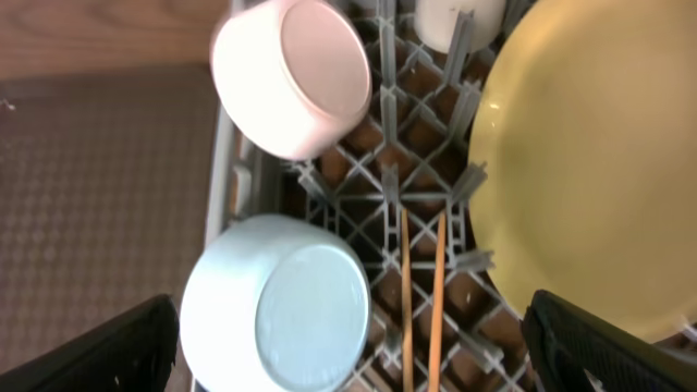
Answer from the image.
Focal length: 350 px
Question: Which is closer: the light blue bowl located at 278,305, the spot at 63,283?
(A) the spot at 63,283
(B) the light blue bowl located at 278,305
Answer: B

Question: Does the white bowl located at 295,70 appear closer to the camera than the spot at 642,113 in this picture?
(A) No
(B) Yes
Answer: A

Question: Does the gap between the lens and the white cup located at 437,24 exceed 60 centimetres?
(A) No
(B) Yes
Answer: A

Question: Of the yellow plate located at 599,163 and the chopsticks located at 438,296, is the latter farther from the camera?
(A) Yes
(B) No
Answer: A

